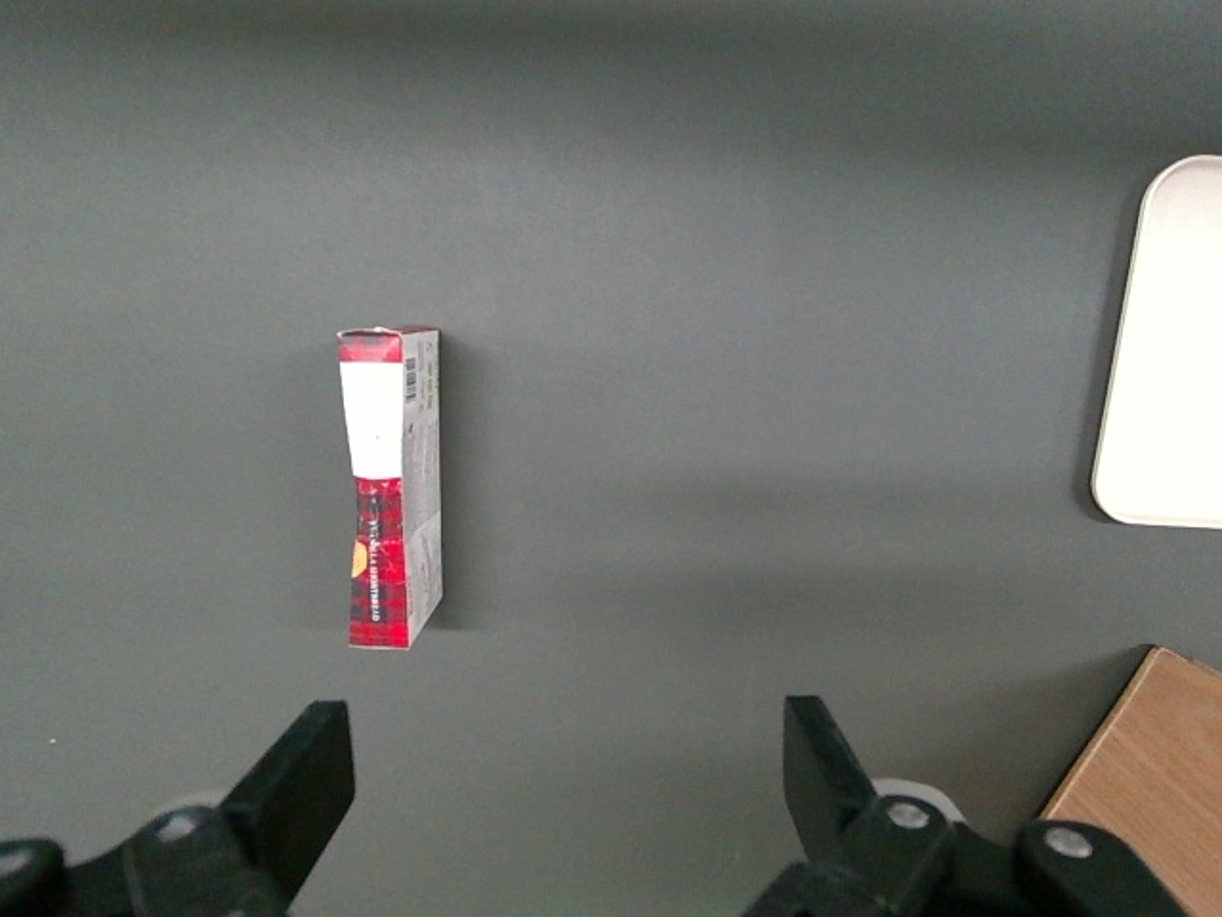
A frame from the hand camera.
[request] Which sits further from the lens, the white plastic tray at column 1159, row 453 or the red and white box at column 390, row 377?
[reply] The white plastic tray.
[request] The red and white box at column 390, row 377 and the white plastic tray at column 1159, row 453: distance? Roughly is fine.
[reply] About 54 centimetres.
